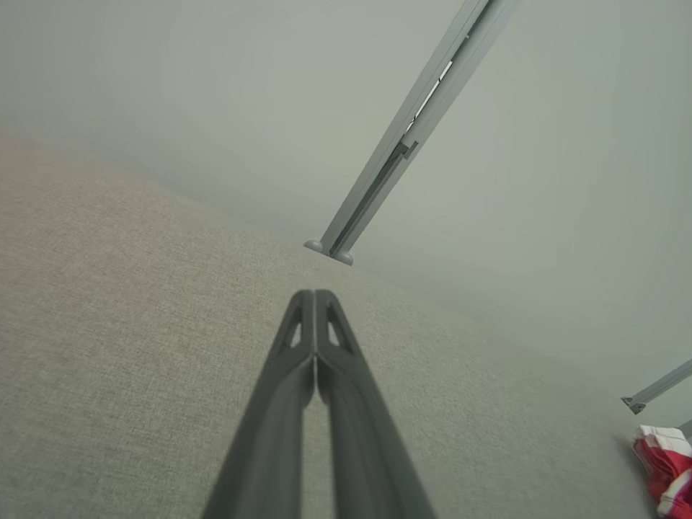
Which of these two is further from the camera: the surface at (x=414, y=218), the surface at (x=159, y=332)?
The surface at (x=414, y=218).
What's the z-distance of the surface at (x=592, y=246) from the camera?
0.794m.
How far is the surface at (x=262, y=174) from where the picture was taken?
0.674m.
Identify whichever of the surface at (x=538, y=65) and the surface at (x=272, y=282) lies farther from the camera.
The surface at (x=538, y=65).
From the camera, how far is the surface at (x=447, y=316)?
0.501m.
